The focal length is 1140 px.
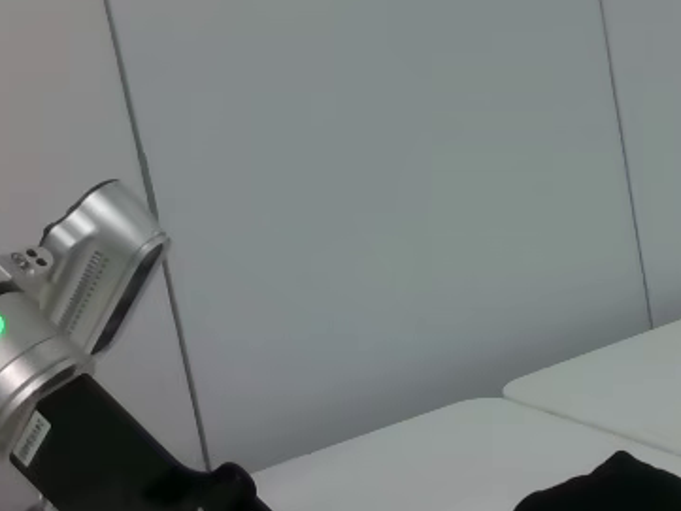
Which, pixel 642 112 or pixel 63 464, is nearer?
pixel 63 464

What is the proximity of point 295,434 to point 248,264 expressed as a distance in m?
0.135

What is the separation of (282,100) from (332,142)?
50mm

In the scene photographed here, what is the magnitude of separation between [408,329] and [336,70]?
21.0cm

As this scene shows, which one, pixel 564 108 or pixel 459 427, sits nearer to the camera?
pixel 459 427

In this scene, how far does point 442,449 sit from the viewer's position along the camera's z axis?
758 mm

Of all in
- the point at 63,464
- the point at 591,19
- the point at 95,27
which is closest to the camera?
the point at 63,464

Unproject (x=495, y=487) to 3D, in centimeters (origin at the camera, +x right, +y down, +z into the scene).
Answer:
(9.1, 13.6, 67.8)

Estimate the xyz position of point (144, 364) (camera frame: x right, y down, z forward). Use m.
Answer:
(-0.137, 0.076, 0.830)

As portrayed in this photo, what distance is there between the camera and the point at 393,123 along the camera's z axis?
34.29 inches

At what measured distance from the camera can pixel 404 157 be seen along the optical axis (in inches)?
34.55

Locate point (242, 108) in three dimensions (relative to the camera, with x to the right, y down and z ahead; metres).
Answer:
(-0.071, -0.106, 0.829)

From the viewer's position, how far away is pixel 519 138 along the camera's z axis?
2.985 feet

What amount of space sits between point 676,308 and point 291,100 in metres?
0.394

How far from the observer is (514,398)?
0.831 meters

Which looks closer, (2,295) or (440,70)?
(2,295)

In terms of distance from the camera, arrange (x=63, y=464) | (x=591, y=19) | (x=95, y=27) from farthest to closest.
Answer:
(x=591, y=19)
(x=95, y=27)
(x=63, y=464)

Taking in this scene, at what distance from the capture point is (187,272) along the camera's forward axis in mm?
832

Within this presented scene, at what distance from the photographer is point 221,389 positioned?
2.795 feet

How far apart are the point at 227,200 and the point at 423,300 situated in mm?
177

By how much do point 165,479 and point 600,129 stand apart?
57.6cm

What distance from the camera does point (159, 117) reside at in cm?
81.0

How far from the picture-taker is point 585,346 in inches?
37.74
